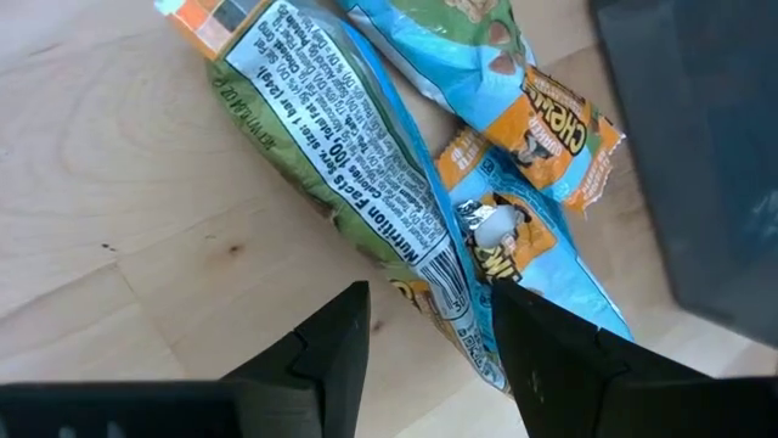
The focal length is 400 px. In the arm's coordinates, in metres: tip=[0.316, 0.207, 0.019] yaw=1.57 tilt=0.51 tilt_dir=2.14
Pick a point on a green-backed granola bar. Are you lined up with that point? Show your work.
Green-backed granola bar: at (347, 151)
Spot straight below the gripper: (428, 292)
Error right in the picture ≈ -0.022 m
Error up in the picture ≈ 0.038 m
Picture right, in the arm's axes = (cos(yaw), sin(yaw)) = (cos(1.57), sin(1.57)) = (0.001, 1.000)
Picture up, in the arm's axes = (-sin(yaw), cos(yaw)) = (-1.000, 0.001)
Move = error right * picture right + error up * picture up = -0.022 * (0.001, 1.000) + 0.038 * (-1.000, 0.001) = (-0.038, -0.022) m
Goal = tip + move = (0.316, 0.207) + (-0.038, -0.022) = (0.278, 0.185) m
Distance to move = sqrt((-0.038)^2 + (-0.022)^2) = 0.044 m
Lined up (within 0.02 m)? 0.044 >= 0.02, so no
